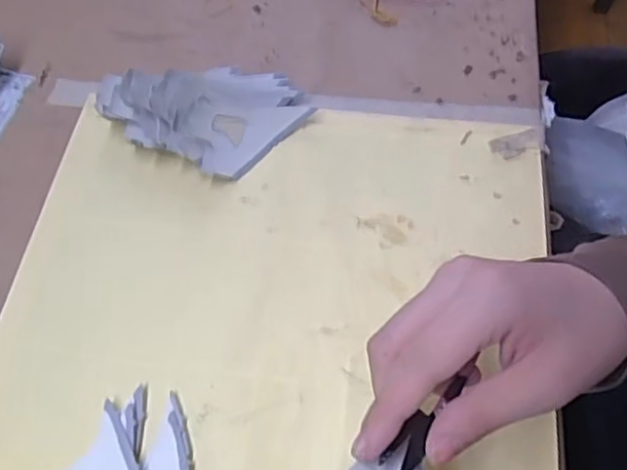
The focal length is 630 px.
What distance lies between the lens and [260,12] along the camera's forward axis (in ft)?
1.55

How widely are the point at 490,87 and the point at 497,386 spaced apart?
0.784 ft

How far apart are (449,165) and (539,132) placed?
0.214 ft

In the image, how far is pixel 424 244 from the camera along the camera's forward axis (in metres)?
0.38

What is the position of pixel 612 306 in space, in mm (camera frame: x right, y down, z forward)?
(124, 29, 268)

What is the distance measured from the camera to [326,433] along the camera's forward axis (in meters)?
0.34

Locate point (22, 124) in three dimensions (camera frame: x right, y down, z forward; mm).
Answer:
(-204, -78, 429)

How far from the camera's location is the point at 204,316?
0.37 m

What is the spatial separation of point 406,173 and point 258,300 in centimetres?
12.5

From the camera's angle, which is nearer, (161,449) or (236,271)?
(161,449)

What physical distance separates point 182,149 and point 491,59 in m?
0.23

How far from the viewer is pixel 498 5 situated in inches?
18.31

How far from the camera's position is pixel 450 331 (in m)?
0.26

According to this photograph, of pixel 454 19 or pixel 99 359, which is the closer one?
pixel 99 359

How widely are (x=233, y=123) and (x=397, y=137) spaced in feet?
0.36

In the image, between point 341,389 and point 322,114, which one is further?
point 322,114

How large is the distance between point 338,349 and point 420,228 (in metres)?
0.09

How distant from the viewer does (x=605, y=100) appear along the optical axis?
93.5cm

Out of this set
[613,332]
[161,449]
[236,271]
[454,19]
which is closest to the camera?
[613,332]

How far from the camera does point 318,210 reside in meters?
0.39

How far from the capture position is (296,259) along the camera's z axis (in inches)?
15.01

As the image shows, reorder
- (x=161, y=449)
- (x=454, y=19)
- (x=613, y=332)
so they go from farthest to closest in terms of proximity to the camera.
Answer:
(x=454, y=19)
(x=161, y=449)
(x=613, y=332)

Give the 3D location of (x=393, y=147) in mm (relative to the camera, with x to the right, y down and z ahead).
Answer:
(53, -59, 412)
